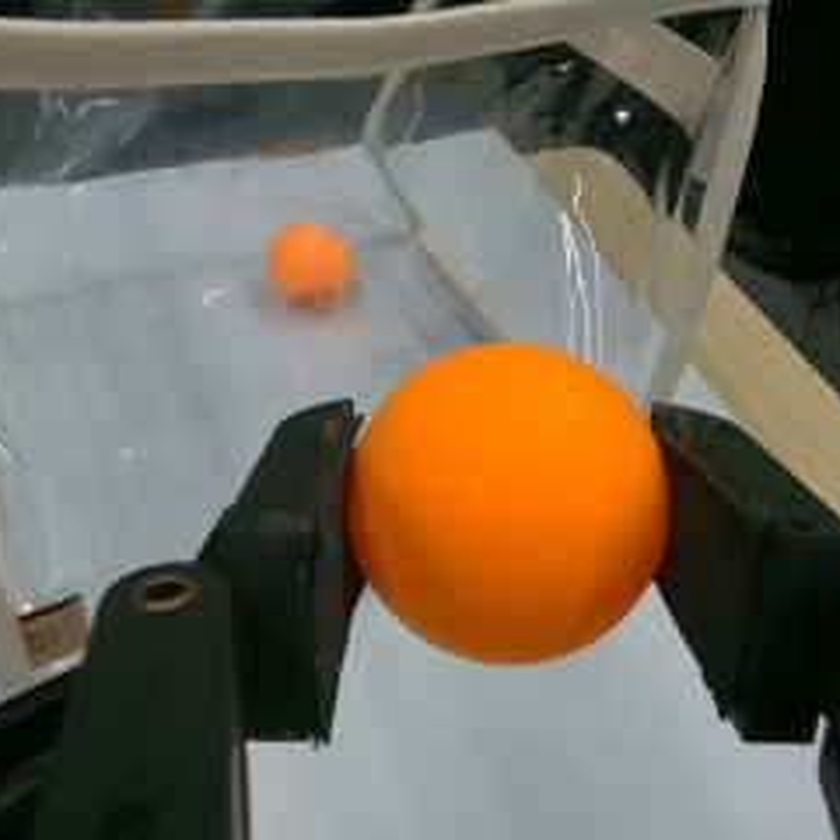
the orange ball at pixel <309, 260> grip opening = 4.1 cm
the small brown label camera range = 22.1 cm
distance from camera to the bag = 38.8 cm
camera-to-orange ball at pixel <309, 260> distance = 36.5 cm
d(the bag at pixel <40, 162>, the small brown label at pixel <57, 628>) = 27.2 cm
